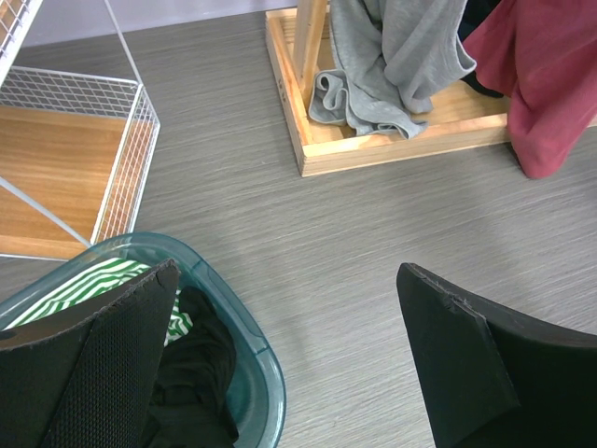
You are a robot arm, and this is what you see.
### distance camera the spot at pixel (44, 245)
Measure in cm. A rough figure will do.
41 centimetres.

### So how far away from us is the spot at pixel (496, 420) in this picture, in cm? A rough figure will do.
8 centimetres.

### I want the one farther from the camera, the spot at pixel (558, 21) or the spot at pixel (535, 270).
The spot at pixel (535, 270).

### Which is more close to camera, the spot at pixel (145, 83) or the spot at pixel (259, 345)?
The spot at pixel (259, 345).

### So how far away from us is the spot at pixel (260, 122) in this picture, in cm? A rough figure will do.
50 centimetres.

